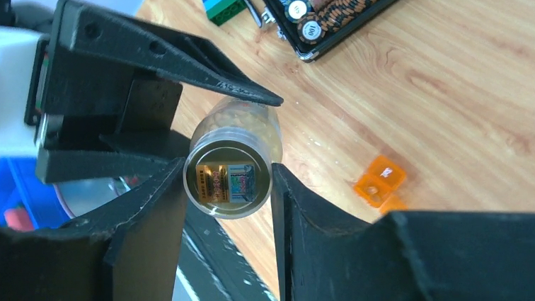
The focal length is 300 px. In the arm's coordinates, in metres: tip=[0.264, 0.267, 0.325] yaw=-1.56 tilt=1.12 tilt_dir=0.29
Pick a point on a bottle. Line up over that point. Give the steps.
Bottle: at (236, 149)
Going straight down, the gripper lands at: (229, 166)
Offset right in the image ≈ 0.012 m
Offset up in the image ≈ 0.006 m
Image right, in the arm's axes = (cos(yaw), sin(yaw)) = (cos(-1.56), sin(-1.56)) = (0.011, -1.000)
Image up, in the arm's axes = (-sin(yaw), cos(yaw)) = (1.000, 0.011)
Move = offset right × image right + offset up × image up = 0.012 × (0.011, -1.000) + 0.006 × (1.000, 0.011) = (0.006, -0.012) m
New position = tip + move = (0.264, 0.267) + (0.006, -0.012) = (0.270, 0.255) m
Length of the move = √(0.006² + (-0.012)²) = 0.013 m
Lined up already (within 0.02 m)? 0.013 < 0.02, so yes
